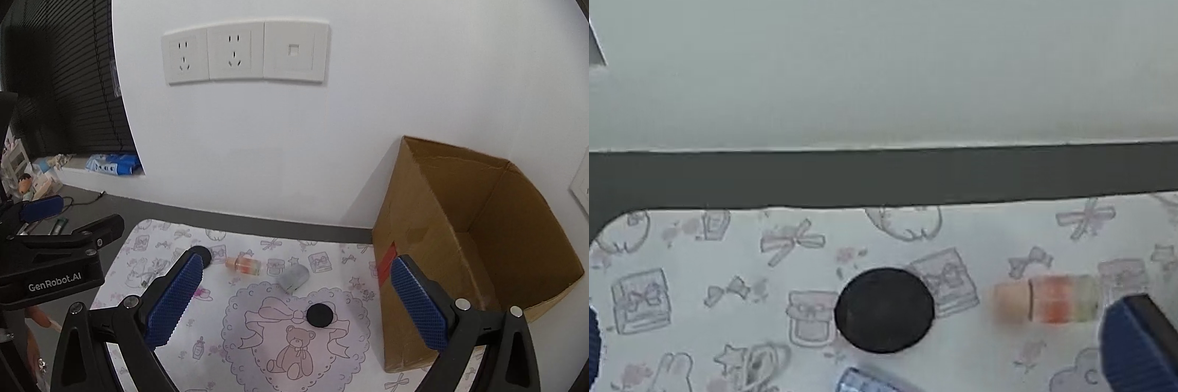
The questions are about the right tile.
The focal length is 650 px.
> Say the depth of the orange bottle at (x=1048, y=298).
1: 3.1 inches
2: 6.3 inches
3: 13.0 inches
3
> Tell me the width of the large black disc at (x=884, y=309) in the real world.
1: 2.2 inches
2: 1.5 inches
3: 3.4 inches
1
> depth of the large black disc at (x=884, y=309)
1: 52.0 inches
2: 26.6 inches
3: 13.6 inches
3
